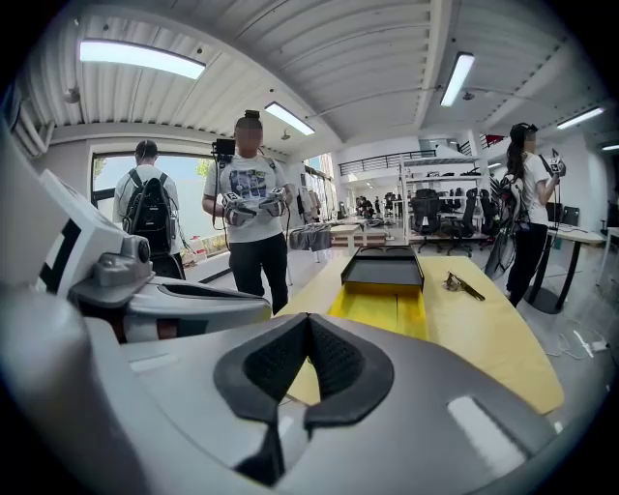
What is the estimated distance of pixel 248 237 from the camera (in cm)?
96.9

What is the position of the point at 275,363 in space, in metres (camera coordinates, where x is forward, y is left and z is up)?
(0.069, 0.020, -0.069)

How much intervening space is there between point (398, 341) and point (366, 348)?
2.1 cm

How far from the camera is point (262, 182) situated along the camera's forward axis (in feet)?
3.178

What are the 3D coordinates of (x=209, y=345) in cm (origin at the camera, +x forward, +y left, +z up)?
(5.4, 4.8, -4.9)

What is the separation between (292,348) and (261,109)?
440.7 cm

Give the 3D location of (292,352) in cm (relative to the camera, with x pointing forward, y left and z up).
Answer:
(8.6, 1.2, -7.4)

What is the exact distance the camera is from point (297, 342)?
0.090 meters

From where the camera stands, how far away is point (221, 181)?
0.833m

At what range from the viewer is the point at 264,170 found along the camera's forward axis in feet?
3.205

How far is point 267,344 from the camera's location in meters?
0.065

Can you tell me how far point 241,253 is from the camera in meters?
0.976

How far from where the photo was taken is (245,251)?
98.0 centimetres

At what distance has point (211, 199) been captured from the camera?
85.5 cm

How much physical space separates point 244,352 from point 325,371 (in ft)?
0.200
